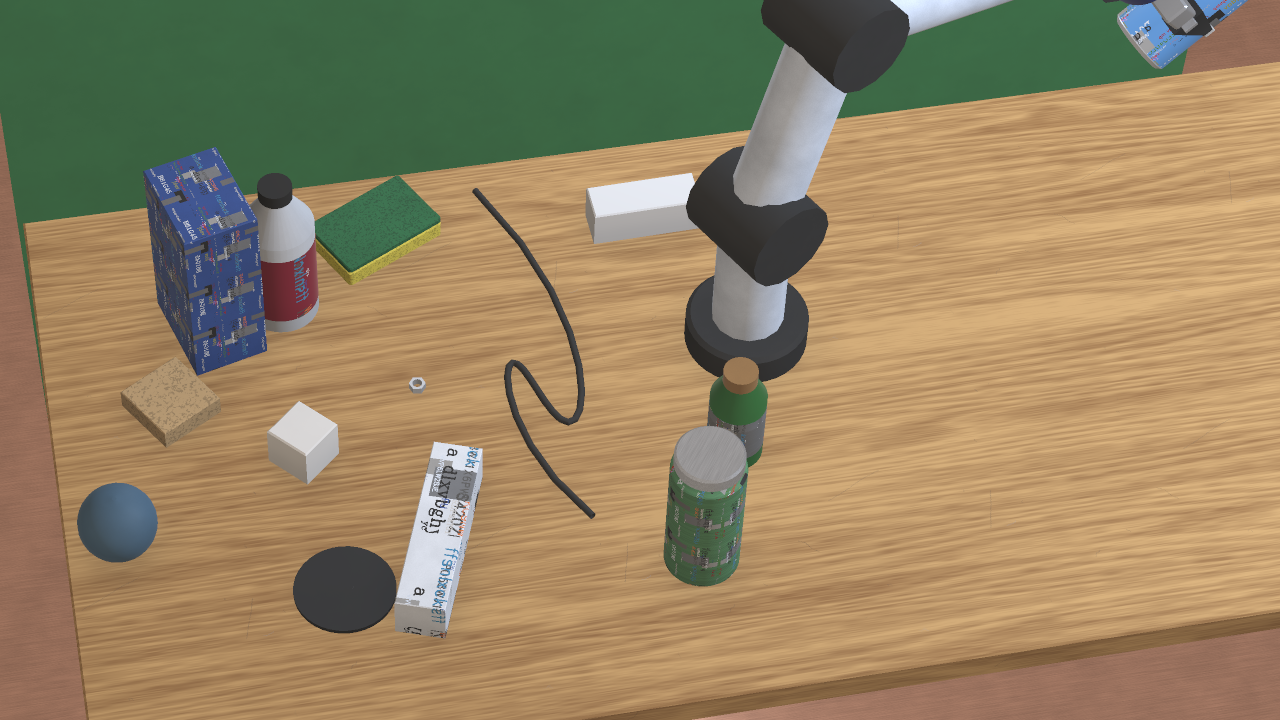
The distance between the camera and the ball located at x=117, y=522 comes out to 2.9 metres.
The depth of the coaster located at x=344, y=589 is 2.9 metres.
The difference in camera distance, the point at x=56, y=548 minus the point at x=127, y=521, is 1.1 metres.
